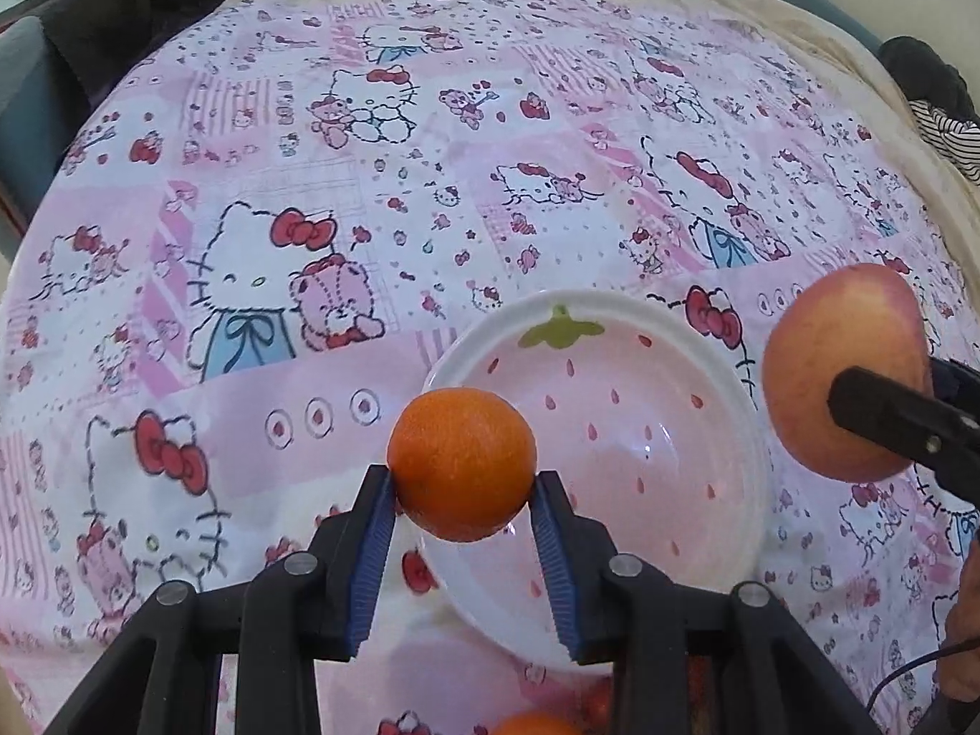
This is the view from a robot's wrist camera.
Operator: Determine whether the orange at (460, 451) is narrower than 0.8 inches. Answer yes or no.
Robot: No.
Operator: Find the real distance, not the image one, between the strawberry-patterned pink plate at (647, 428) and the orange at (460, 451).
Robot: Straight-line distance, the strawberry-patterned pink plate at (647, 428) to the orange at (460, 451): 165 millimetres.
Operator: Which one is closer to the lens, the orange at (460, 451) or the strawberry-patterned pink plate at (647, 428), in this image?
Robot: Looking at the orange at (460, 451) and the strawberry-patterned pink plate at (647, 428), what sits nearer the lens is the orange.
